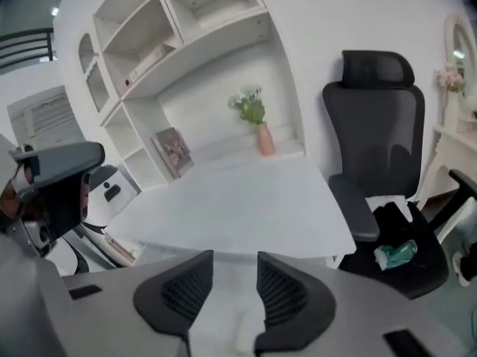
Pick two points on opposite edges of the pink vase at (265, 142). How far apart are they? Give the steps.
True span ≈ 13.6 cm
Opposite edges: (261, 123), (269, 155)
Span in the image = √((269 − 261)² + (155 − 123)²) = 33 px
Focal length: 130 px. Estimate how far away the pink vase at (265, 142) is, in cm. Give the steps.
Depth = focal length × true span ÷ span in the image = 130 × 13.6 ÷ 33 = 53.6 cm
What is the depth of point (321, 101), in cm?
49.1
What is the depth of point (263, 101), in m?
0.57
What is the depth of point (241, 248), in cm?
24.7
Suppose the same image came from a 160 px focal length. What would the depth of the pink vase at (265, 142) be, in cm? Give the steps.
Depth = focal length × true span ÷ span in the image = 160 × 13.6 ÷ 33 = 65.9 cm
